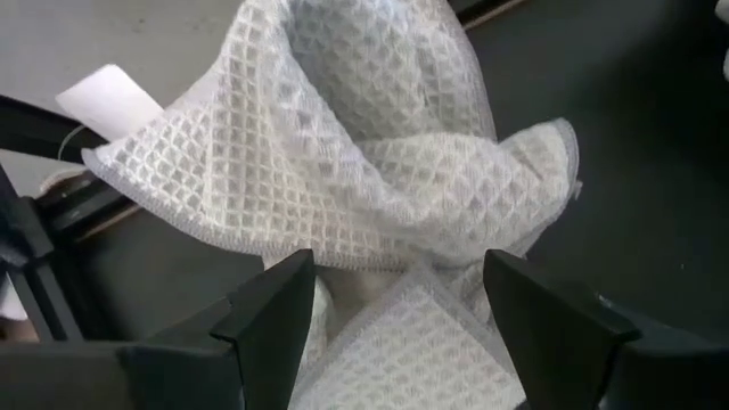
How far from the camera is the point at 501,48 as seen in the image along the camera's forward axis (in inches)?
7.59

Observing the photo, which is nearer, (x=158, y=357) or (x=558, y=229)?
(x=158, y=357)

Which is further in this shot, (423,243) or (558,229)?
(558,229)

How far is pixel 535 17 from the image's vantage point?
7.58 inches

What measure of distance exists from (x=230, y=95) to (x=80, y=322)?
5.63 inches

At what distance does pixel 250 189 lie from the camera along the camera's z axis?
0.16m

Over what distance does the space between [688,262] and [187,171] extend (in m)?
0.25

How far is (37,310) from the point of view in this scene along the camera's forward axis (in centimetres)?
18.3

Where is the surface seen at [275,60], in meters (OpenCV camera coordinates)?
(-0.028, -0.045, 0.111)

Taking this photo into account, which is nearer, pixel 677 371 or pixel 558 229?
pixel 677 371

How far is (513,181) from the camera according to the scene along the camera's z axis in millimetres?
127

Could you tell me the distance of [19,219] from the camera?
178mm

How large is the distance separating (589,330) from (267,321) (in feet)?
0.19

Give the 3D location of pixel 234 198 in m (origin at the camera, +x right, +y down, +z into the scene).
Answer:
(-0.059, -0.005, 0.163)

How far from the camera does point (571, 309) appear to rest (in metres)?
0.07

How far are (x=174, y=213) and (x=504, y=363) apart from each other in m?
0.15

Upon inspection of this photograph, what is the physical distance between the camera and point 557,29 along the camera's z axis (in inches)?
7.50

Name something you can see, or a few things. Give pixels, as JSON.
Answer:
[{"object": "towel", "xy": [376, 171]}]
